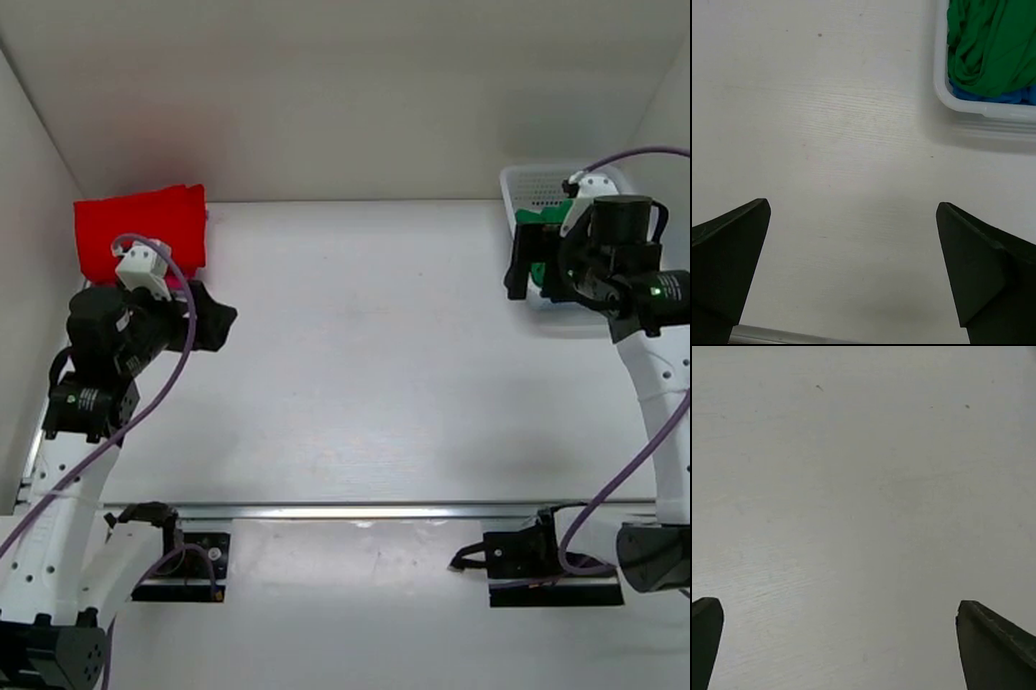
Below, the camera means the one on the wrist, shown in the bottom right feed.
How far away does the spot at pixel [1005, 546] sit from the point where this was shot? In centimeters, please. about 52.9 cm
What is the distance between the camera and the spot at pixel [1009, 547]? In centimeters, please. about 53.0 cm
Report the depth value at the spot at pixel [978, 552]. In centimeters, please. about 51.2 cm
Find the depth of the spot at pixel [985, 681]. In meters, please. about 0.115 m
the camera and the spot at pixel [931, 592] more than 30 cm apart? yes
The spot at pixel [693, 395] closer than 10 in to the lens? no
